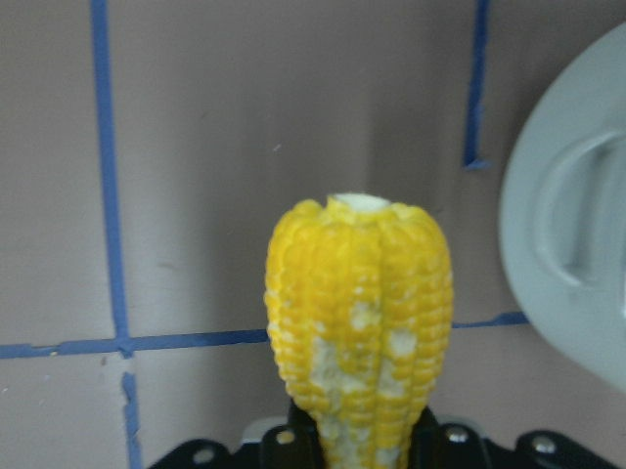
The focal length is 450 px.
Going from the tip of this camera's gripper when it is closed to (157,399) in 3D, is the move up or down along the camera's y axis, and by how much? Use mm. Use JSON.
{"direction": "down", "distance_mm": 60}

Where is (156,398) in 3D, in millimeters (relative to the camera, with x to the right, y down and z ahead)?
(-115, 117, 327)

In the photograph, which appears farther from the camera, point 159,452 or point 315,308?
point 159,452

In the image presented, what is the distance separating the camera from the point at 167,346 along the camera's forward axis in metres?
0.319

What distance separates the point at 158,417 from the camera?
13.00 inches

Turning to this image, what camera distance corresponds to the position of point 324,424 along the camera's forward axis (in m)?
0.115

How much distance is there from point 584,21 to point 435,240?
0.271 m

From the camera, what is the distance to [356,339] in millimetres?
106

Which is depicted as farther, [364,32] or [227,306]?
[227,306]

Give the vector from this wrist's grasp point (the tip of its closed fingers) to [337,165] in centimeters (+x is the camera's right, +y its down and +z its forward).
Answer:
(0.2, -10.5, 14.2)

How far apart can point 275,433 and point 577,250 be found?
0.220m

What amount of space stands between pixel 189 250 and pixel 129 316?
0.205ft

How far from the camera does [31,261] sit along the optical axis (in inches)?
11.86

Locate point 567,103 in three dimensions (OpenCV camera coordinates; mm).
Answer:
(152, -81, 274)

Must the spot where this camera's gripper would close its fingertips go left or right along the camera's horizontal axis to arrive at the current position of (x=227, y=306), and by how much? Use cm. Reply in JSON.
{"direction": "left", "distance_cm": 7.4}

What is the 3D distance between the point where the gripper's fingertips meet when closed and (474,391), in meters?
0.221

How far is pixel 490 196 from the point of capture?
0.314m

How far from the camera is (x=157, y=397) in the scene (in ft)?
1.073

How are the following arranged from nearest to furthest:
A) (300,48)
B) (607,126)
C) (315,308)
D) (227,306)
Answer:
(315,308) < (607,126) < (300,48) < (227,306)

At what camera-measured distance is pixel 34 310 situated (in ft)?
1.011

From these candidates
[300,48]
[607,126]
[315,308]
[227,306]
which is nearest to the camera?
[315,308]

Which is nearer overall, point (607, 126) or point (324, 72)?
point (607, 126)

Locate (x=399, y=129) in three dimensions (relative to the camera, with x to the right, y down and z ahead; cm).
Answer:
(5.5, -7.1, 30.0)

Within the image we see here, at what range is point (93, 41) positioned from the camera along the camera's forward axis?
275 millimetres

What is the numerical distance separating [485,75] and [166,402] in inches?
12.43

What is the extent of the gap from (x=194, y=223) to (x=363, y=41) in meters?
0.161

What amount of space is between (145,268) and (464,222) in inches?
8.71
